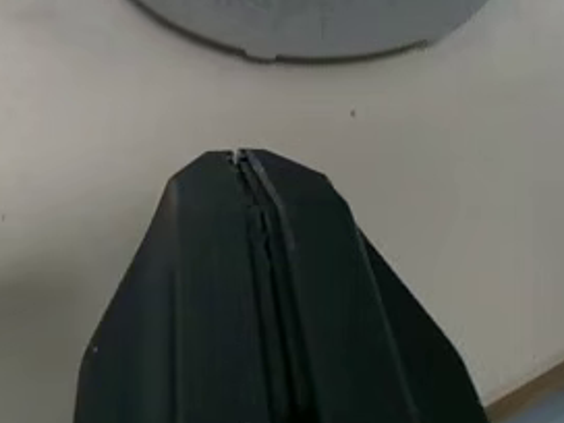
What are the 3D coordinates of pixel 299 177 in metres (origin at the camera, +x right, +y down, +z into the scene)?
(0.002, -0.004, 0.084)

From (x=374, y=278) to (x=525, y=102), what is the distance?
95 mm

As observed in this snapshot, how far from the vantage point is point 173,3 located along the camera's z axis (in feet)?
0.486

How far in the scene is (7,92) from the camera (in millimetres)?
146

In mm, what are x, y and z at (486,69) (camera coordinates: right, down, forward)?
(38, -27, 159)

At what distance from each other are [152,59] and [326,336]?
0.102 m

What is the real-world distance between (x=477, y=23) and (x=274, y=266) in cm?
11.3

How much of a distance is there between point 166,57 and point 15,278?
5.4 cm

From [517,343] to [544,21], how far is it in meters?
0.072

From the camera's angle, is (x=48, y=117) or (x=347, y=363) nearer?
(x=347, y=363)

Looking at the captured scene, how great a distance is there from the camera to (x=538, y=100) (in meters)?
0.156

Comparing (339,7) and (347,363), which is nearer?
(347,363)

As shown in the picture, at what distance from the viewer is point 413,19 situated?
149 mm

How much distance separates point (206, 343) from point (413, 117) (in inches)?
3.83

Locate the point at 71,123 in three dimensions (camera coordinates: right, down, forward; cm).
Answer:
(-3.8, -1.6, 14.4)

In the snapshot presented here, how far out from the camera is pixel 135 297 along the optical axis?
70mm

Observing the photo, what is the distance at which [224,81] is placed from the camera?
0.153 meters

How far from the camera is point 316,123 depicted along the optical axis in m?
0.149

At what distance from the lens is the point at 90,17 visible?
0.159m

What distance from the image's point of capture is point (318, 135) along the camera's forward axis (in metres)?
0.147
